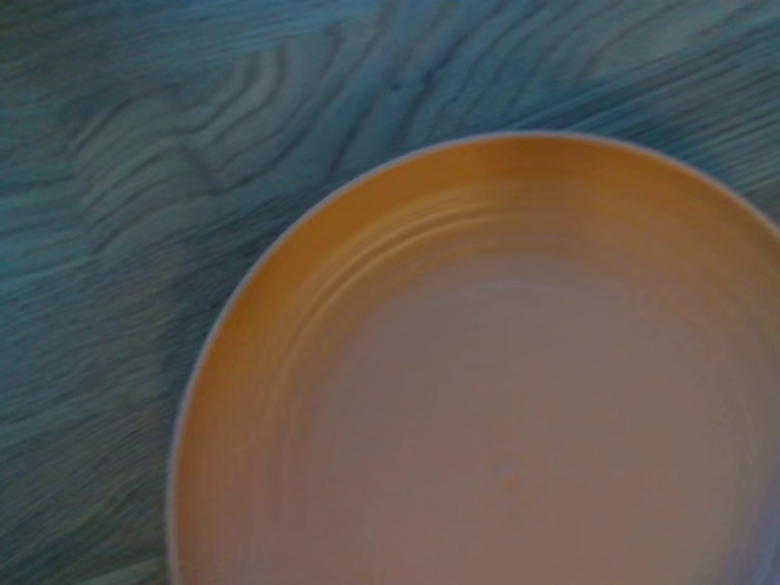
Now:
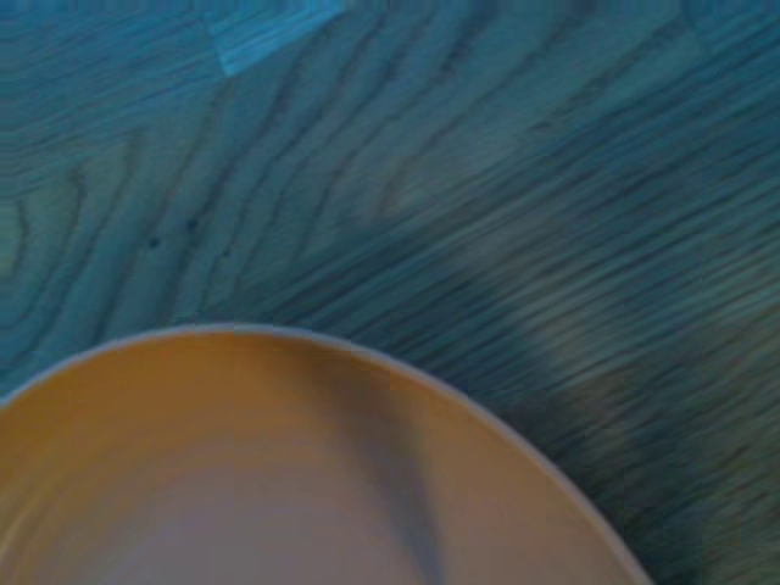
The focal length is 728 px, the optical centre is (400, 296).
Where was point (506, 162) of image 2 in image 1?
[678, 54]
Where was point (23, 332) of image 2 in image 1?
[278, 145]
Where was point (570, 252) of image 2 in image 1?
[720, 121]
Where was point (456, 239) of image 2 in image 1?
[637, 104]
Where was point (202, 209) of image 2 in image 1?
[438, 64]
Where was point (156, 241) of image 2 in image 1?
[398, 86]
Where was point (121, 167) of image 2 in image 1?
[372, 26]
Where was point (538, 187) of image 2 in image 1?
[699, 74]
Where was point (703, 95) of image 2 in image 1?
out of view
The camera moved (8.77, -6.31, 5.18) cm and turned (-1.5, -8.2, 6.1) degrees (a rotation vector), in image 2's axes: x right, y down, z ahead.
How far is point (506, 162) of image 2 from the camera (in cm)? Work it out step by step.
Same point in image 1: (678, 54)
Lens distortion: small
Without the rotation = (678, 54) rotated by (1.5, 8.2, -6.1) degrees = (777, -21)
Shift in x = 777 - 506 = 271 px
Pixels from centre = 777 - 400 = 377 px
Depth = (focal length * move right - pixels from centre * move ahead) / shift = (728 * 8.77 - 377 * 5.18) / 271 = (6384.56 - 1952.86) / 271 = 4431.7 / 271 = 16.4 cm
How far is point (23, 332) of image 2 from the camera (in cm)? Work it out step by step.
Same point in image 1: (278, 145)
Lens distortion: small
Without the rotation = (278, 145) rotated by (1.5, 8.2, -6.1) degrees = (367, 136)
Shift in x = 367 - 23 = 344 px
Pixels from centre = 367 - 400 = -33 px
Depth = (focal length * move right - pixels from centre * move ahead) / shift = (728 * 8.77 - (-33) * 5.18) / 344 = (6384.56 - (-170.94)) / 344 = 6555.5 / 344 = 19.1 cm
